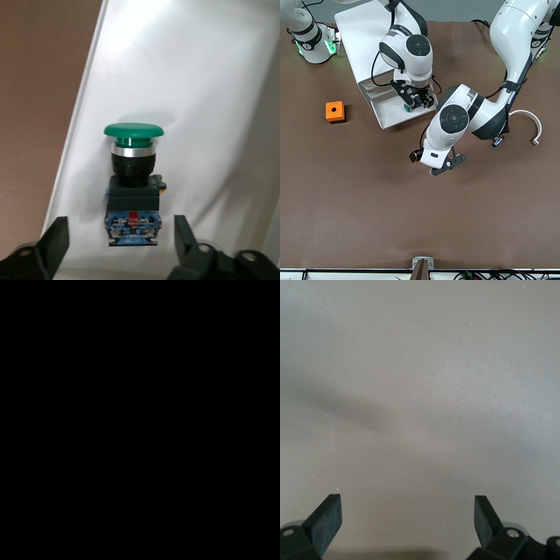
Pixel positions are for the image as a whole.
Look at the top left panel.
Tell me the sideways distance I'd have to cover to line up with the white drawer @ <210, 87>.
right by 8.7 cm
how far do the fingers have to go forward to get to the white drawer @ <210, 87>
about 7.4 cm
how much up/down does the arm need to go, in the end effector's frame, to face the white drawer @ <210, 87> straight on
up by 10.5 cm
